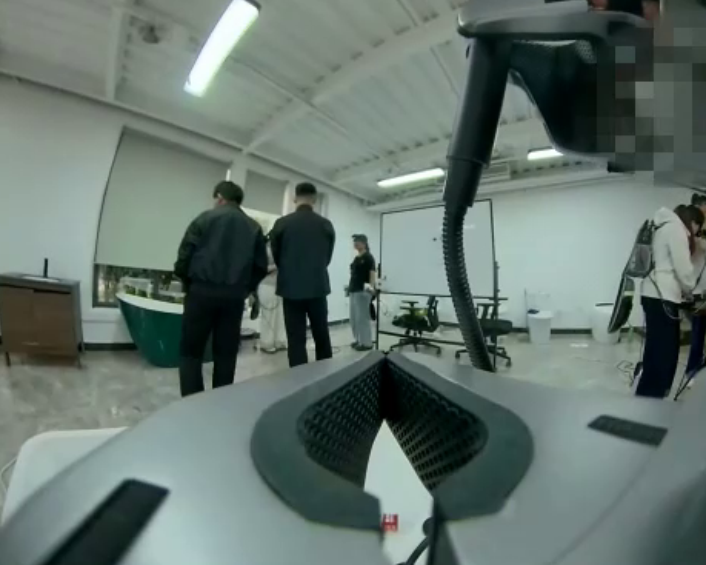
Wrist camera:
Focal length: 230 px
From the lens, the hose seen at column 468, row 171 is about 0.12 m away.
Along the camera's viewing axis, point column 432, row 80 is 1.60 m out.
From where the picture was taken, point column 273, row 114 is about 2.29 m away.
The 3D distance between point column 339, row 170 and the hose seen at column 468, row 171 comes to 4.21 m.
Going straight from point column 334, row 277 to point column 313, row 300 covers 2.68 m.
